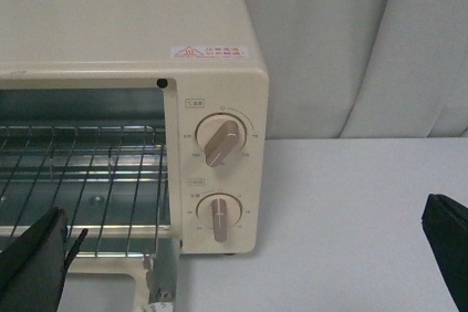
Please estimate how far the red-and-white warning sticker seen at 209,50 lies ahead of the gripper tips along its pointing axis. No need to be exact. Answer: 22 cm
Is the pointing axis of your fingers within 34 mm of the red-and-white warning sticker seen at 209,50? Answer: no
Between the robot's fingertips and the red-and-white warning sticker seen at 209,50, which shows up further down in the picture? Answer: the robot's fingertips
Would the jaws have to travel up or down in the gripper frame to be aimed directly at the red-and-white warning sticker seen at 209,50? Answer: down
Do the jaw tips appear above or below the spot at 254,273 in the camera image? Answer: above
